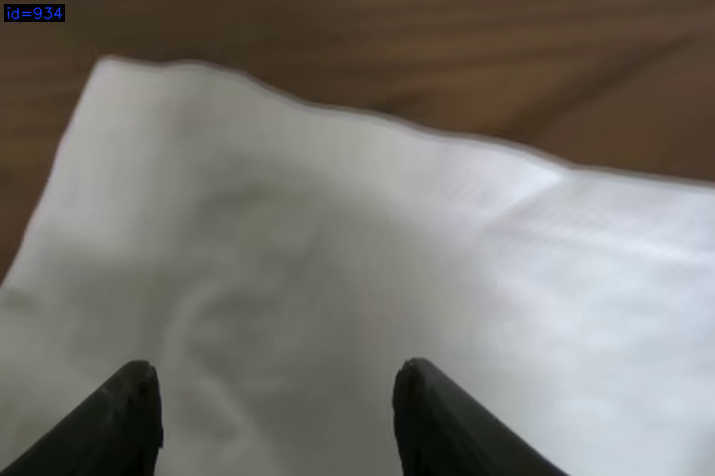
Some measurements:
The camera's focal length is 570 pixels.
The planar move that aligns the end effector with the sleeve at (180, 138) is 25 mm left and 20 mm up.
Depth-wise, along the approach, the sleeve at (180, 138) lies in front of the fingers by 66 mm.
